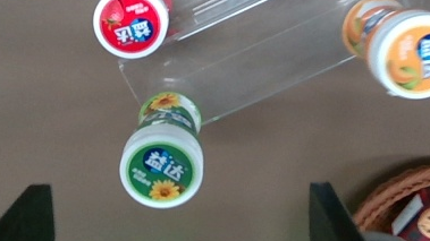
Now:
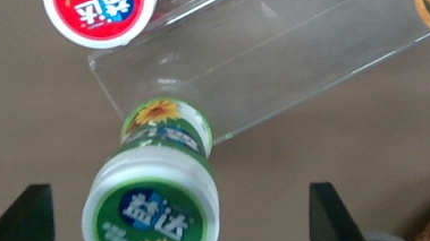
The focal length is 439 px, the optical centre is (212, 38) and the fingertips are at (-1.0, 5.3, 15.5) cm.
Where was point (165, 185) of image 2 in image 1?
[171, 147]
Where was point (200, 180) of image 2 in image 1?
[192, 146]
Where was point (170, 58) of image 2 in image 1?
[173, 63]
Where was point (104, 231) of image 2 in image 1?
[133, 173]
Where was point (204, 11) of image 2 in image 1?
[200, 33]
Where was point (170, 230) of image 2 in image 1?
[173, 174]
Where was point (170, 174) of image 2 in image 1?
[174, 141]
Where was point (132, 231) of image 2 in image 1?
[150, 174]
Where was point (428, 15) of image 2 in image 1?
[349, 45]
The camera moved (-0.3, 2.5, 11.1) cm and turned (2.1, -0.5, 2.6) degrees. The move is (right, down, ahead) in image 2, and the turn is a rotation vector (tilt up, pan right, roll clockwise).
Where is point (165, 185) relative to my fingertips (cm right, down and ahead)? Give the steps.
Same point in image 1: (171, 147)
Lens distortion: small
Without the rotation = (171, 147) rotated by (-2.1, 0.5, -2.6) degrees = (180, 166)
Disparity in y = 166 − 185 = -19 px
Pixels from centre = 166 − 38 = 128 px
Depth = (focal length × move down − pixels from centre × move ahead) ÷ disparity = (439 × 2.5 − 128 × 11.1) ÷ (-19) = (1097.5 − 1420.8) ÷ (-19) = -323.3 ÷ (-19) = 17.0 cm
Right of the camera = (x − centre x) × depth ÷ focal length = (165 − 212) × 17.0 ÷ 439 = -1.8 cm
Down from the camera = (y − centre y) × depth ÷ focal length = (185 − 38) × 17.0 ÷ 439 = 5.7 cm
From the fingertips = (right, down, depth) − fingertips = (-1.8, 5.7, 17.0) − (-1.0, 5.3, 15.5) = (-0.8, 0.4, 1.5) cm
Between the fingers? maybe
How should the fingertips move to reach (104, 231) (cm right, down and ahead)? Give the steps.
Same point in image 1: (133, 173)
Lens distortion: small
Without the rotation = (133, 173) rotated by (-2.1, 0.5, -2.6) degrees = (143, 194)
Disparity in x = 143 − 104 = 39 px
Pixels from centre = 143 − 212 = -69 px
Depth = (focal length × move right − pixels from centre × move ahead) ÷ disparity = (439 × (-0.3) − (-69) × 11.1) ÷ 39 = (-131.7 − (-765.9)) ÷ 39 = 634.2 ÷ 39 = 16.3 cm
Right of the camera = (x − centre x) × depth ÷ focal length = (104 − 212) × 16.3 ÷ 439 = -4.0 cm
Down from the camera = (y − centre y) × depth ÷ focal length = (231 − 38) × 16.3 ÷ 439 = 7.2 cm
From the fingertips = (right, down, depth) − fingertips = (-4.0, 7.2, 16.3) − (-1.0, 5.3, 15.5) = (-3.0, 1.9, 0.8) cm
Between the fingers? no
